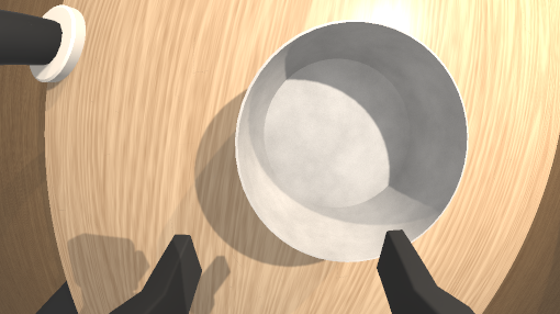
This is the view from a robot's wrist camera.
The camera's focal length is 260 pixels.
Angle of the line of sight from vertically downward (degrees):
12 degrees
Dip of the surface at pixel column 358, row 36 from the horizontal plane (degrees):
84 degrees
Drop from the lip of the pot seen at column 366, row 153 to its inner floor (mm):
72 mm
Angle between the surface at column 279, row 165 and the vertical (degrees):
89 degrees
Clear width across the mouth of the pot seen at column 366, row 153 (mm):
160 mm
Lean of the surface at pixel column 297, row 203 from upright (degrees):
17 degrees
